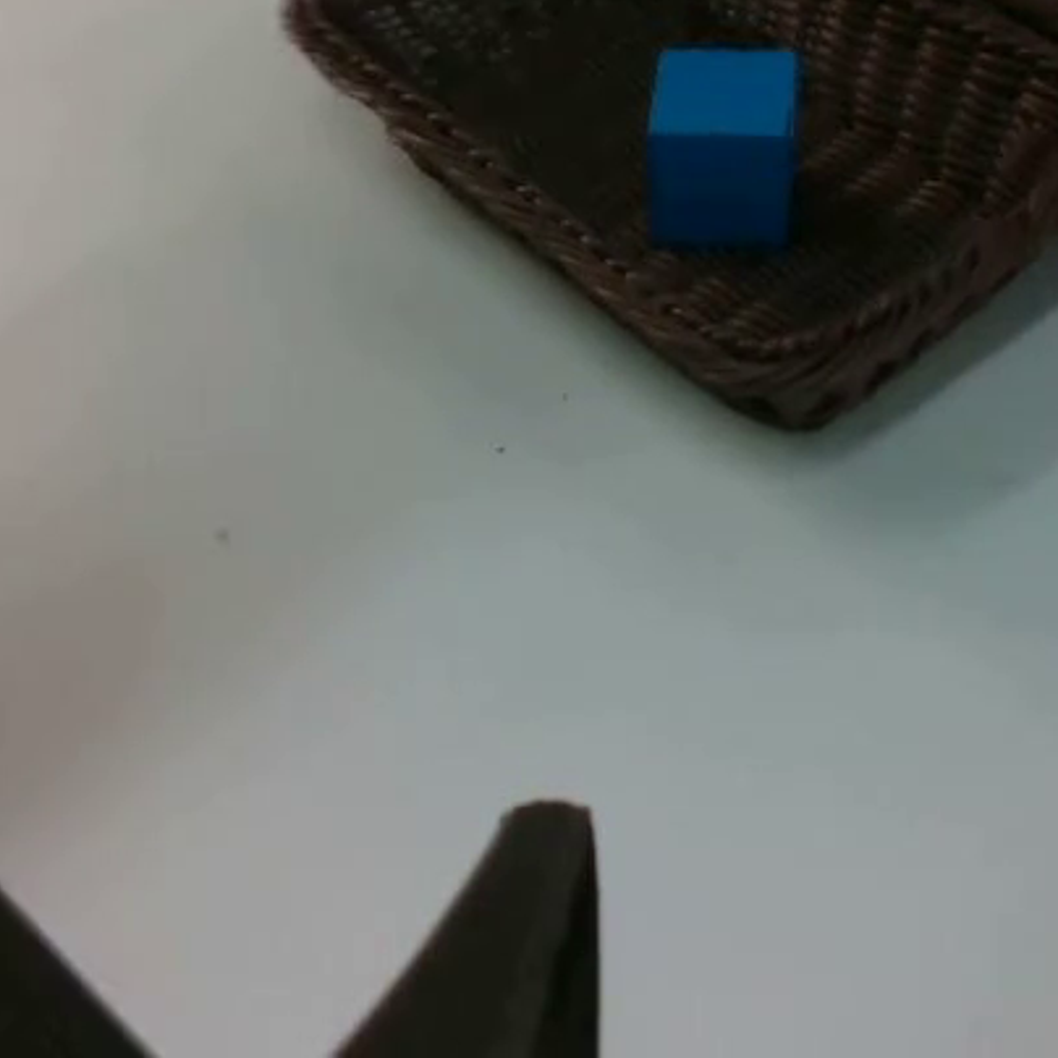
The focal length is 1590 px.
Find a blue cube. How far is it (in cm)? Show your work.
Position in the image: (724, 113)
Edge pixels: (718, 244), (724, 50)
Apparent span = sqrt((724 - 718)^2 + (244 - 50)^2) = 194 px
Actual span: about 6.8 cm
Depth = focal length * actual span / apparent span = 1590 * 6.8 / 194 = 55.7 cm
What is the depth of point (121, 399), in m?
0.555
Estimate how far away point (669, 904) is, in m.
0.422
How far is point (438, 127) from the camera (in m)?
0.549
